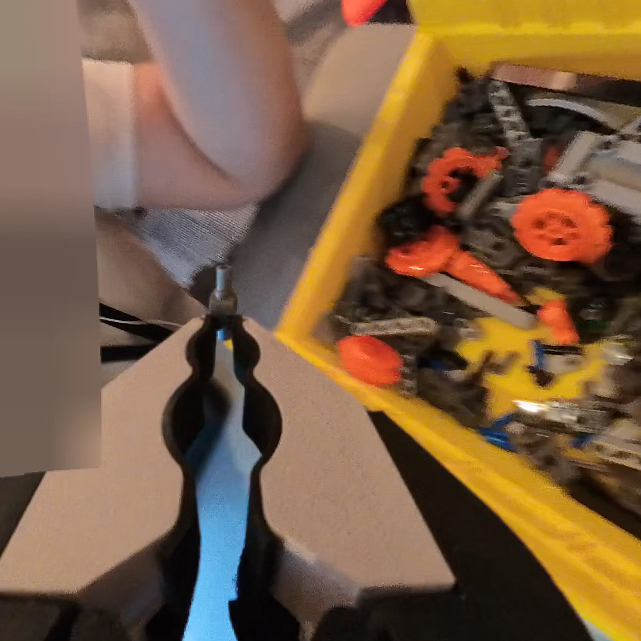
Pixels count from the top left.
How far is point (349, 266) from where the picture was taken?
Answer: I'd say 32.6 cm.
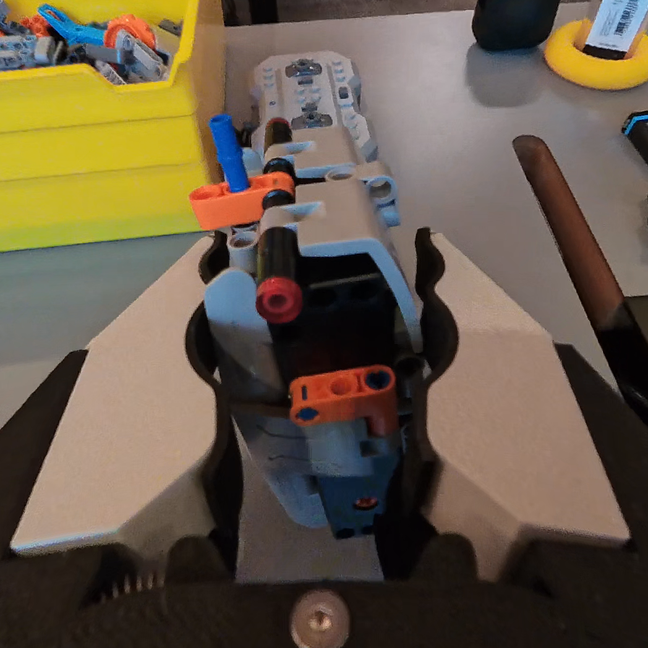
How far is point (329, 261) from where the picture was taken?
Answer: I'd say 9.4 cm.
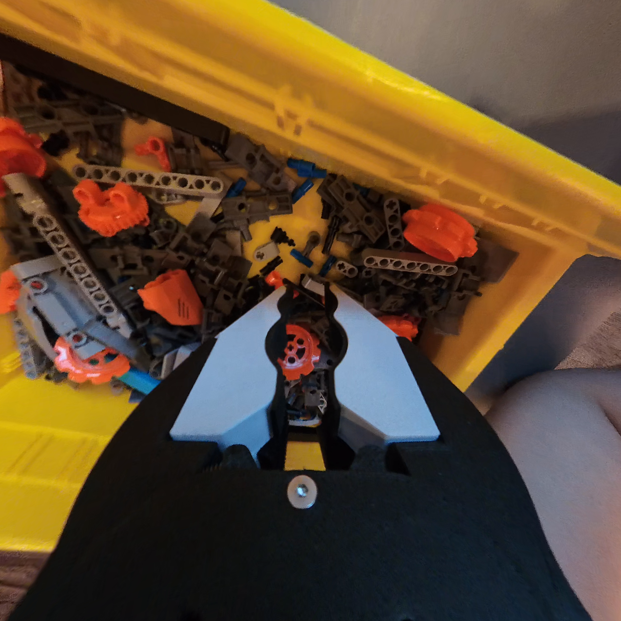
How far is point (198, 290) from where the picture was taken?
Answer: I'd say 16.1 cm.
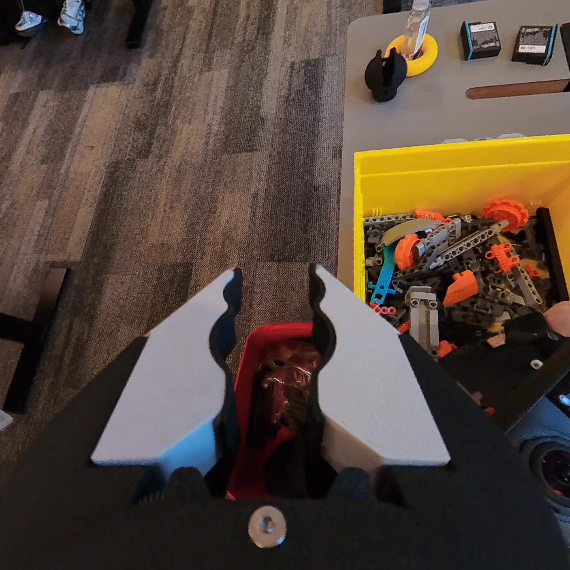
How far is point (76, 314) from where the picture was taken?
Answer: I'd say 124.2 cm.
